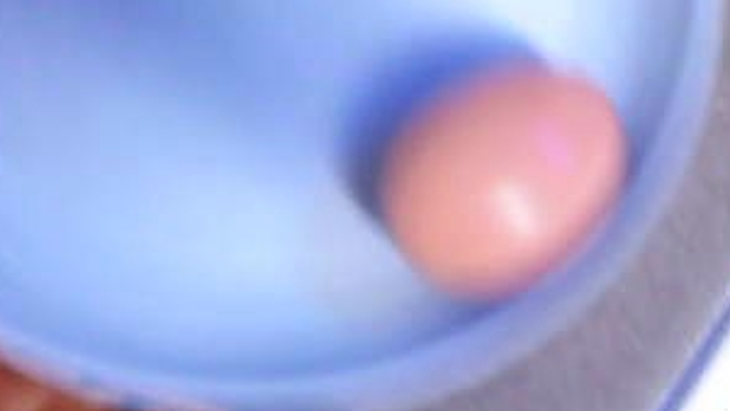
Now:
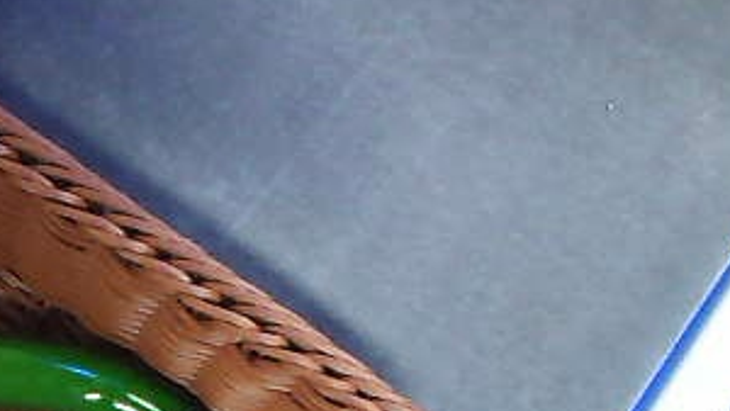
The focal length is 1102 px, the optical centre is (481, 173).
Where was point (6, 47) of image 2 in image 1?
out of view
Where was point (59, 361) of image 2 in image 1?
out of view
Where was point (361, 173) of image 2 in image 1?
hidden
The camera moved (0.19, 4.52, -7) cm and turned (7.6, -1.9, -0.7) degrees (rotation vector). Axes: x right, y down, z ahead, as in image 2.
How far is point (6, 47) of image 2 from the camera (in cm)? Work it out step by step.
Match in image 1: out of view, so can't triangulate
Depth by eye ≈ 36.0 cm
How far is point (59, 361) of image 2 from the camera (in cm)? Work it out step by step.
Match in image 1: out of view, so can't triangulate
Depth by eye ≈ 31.3 cm
